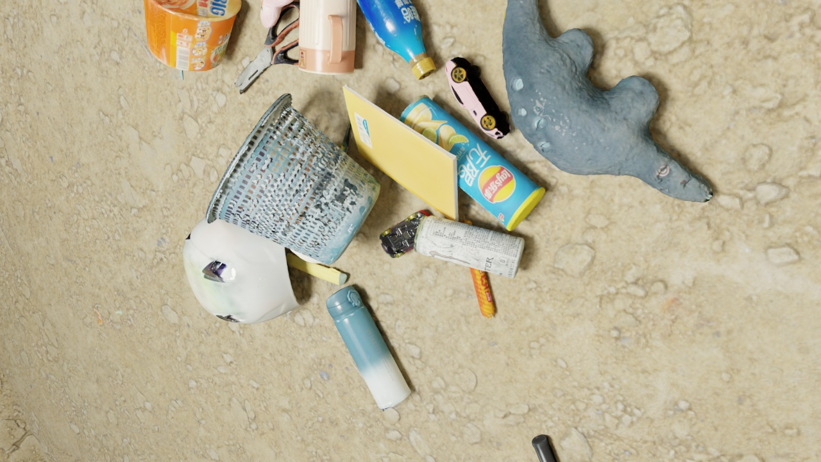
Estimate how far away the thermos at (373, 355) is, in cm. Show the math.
Opposite edges: (338, 290), (398, 404)
True size parallel to the image plane ≈ 22.5 cm
Size in pixels = √((398 − 338)² + (404 − 290)²) = 129 px
Focal length ≈ 590 px
Distance = focal length × true size / size in pixels = 590 × 22.5 / 129 = 102.9 cm
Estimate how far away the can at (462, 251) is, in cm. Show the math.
Opposite edges: (416, 233), (520, 258)
True size parallel to the image plane ≈ 15.0 cm
Size in pixels = √((520 − 416)² + (258 − 233)²) = 107 px
Distance = focal length × true size / size in pixels = 590 × 15.0 / 107 = 82.7 cm
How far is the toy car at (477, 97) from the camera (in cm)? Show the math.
Opposite edges: (453, 57), (500, 138)
True size parallel to the image plane ≈ 12.2 cm
Size in pixels = √((500 − 453)² + (138 − 57)²) = 94 px
Distance = focal length × true size / size in pixels = 590 × 12.2 / 94 = 76.6 cm
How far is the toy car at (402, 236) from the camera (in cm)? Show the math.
Opposite edges: (381, 245), (431, 214)
True size parallel to the image plane ≈ 9.1 cm
Size in pixels = √((431 − 381)² + (245 − 214)²) = 59 px
Distance = focal length × true size / size in pixels = 590 × 9.1 / 59 = 91.0 cm
